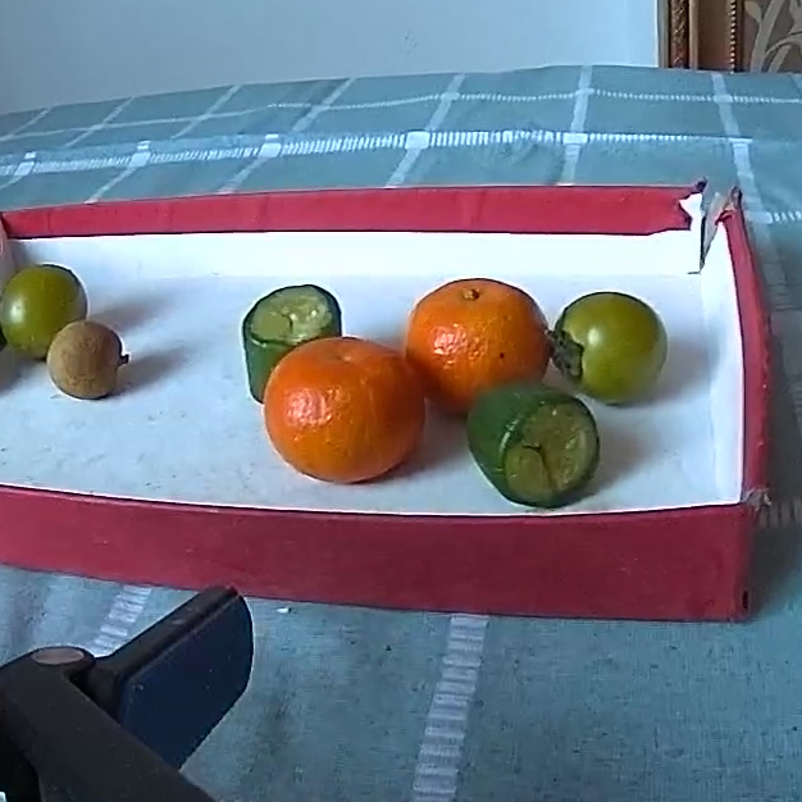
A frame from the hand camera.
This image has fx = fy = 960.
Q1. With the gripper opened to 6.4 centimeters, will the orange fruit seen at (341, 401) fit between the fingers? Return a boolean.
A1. true

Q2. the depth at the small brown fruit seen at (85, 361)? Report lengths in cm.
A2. about 28.8 centimeters

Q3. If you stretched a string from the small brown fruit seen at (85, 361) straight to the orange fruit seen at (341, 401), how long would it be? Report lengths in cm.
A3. about 10.6 centimeters

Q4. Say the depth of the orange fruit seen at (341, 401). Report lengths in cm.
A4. about 24.5 centimeters

